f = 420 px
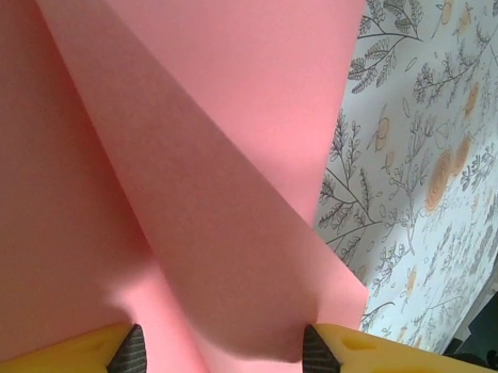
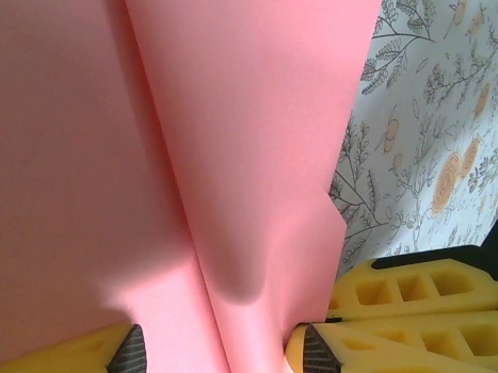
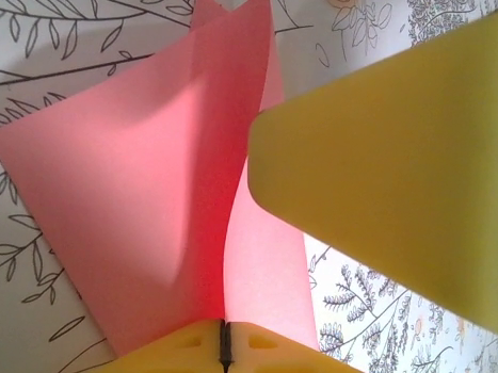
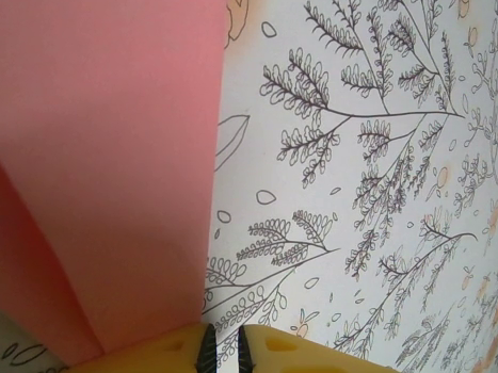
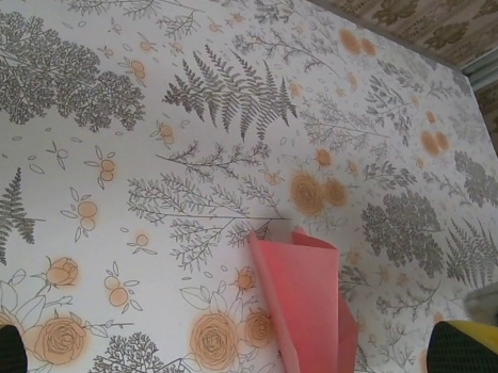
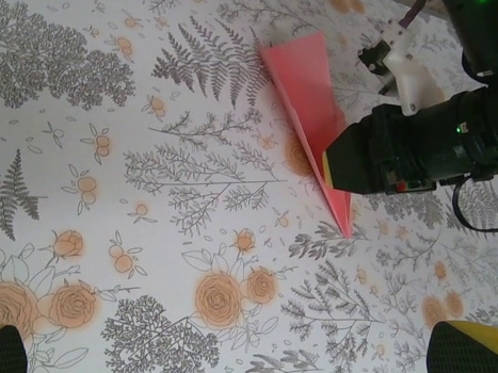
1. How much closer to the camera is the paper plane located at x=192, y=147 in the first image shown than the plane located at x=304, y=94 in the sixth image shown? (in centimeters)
34.1 centimetres
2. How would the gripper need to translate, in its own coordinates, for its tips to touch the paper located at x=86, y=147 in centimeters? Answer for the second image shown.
Left 2.4 centimetres, up 4.7 centimetres, back 0.1 centimetres
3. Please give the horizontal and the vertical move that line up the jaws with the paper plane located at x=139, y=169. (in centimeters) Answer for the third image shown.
Left 1.7 centimetres, up 4.0 centimetres
